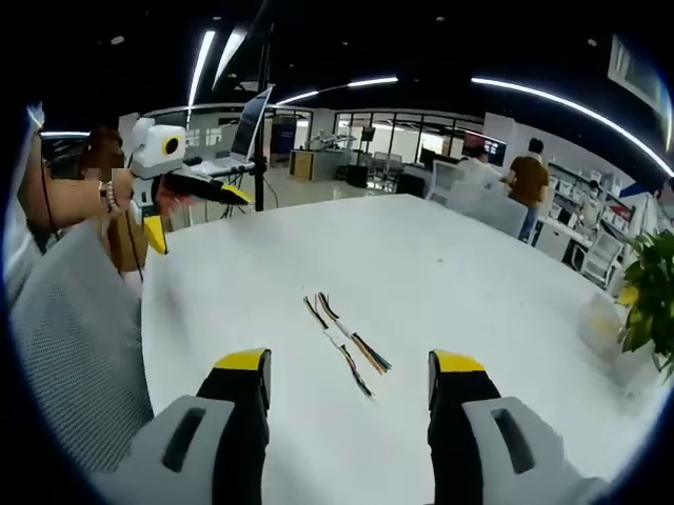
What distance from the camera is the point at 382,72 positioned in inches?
131.42

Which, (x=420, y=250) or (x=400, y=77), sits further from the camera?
(x=400, y=77)

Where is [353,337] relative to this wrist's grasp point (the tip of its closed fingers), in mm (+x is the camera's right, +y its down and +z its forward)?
(1, 51, 147)

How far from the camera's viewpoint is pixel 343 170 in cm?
503.1

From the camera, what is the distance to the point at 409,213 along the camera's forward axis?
835 mm

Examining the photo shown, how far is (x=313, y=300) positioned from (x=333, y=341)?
83mm

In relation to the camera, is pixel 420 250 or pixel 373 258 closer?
pixel 373 258

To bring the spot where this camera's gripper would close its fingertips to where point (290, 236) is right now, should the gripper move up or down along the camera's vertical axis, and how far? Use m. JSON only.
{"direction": "up", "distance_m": 0.102}

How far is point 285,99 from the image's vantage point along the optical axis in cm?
472.8

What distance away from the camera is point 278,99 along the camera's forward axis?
15.401ft

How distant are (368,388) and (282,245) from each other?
0.352 m

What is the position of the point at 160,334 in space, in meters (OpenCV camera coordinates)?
(-0.251, 0.108, 0.212)

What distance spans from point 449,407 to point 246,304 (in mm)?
303

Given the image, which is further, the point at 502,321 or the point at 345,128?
the point at 345,128

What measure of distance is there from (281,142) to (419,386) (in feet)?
19.795

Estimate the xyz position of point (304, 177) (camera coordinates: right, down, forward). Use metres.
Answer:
(-0.894, -1.797, 4.816)

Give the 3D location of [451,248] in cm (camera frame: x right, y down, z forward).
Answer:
(29.8, -1.9, 56.7)

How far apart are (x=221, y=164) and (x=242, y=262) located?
44.1 centimetres

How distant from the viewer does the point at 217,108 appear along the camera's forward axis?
4072 millimetres

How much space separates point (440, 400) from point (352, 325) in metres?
0.230

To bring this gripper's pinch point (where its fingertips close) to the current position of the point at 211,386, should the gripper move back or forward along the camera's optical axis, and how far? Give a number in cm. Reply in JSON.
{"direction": "back", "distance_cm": 6.0}

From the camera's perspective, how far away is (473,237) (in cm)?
69.4

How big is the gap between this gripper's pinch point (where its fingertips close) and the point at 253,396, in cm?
7.5

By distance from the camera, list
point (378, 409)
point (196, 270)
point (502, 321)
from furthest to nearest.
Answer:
point (196, 270) → point (502, 321) → point (378, 409)

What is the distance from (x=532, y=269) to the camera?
52.1cm

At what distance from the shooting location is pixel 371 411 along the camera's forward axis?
0.600 ft

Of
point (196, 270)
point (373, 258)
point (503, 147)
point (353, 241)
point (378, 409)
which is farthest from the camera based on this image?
point (503, 147)
